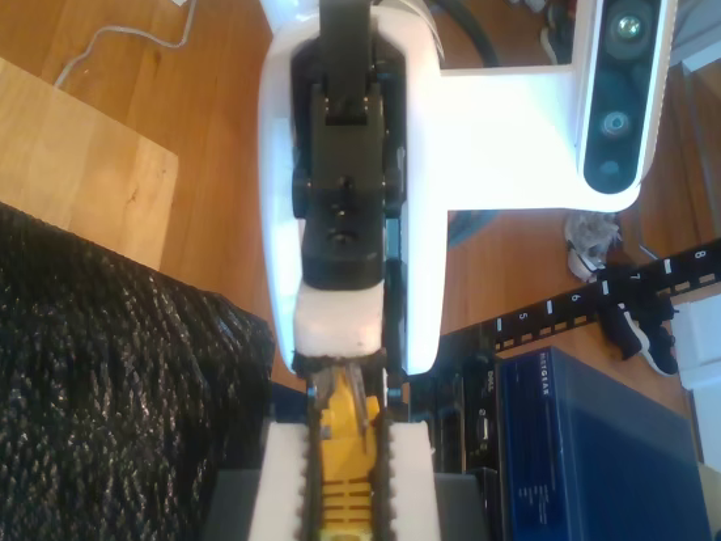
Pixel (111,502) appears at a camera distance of 522mm.
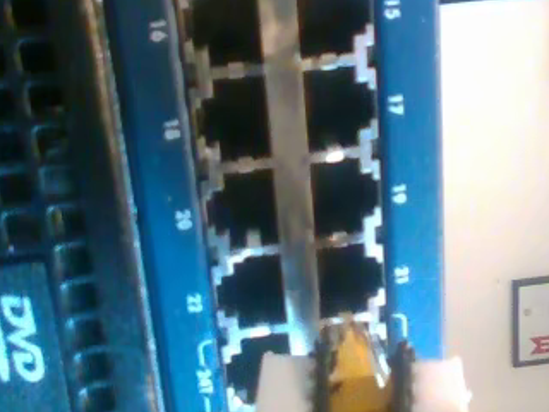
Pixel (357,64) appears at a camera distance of 141mm.
